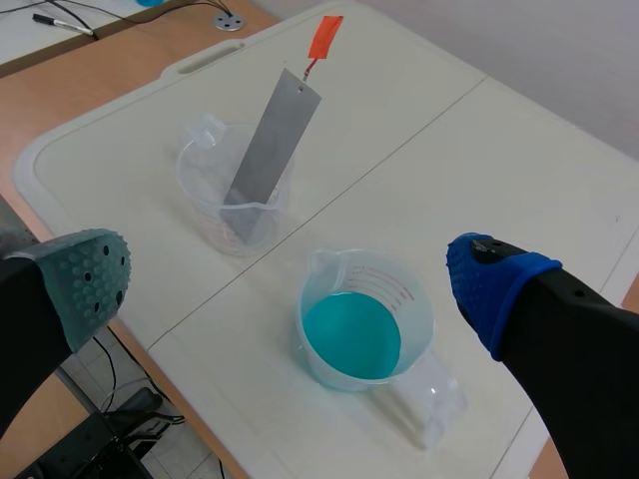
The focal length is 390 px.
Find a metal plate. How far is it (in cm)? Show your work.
Location: (230, 24)
Edges: (214, 20), (243, 24)
Apparent span = sqrt((243 - 214)^2 + (24 - 20)^2) = 29 px
Actual span ≈ 7.1 cm
Distance = focal length * actual span / apparent span = 390 * 7.1 / 29 = 95.5 cm
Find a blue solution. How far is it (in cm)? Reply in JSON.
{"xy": [351, 329], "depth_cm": 32.1}
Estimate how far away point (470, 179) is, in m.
0.443
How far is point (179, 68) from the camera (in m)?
0.499
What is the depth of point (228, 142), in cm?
33.9
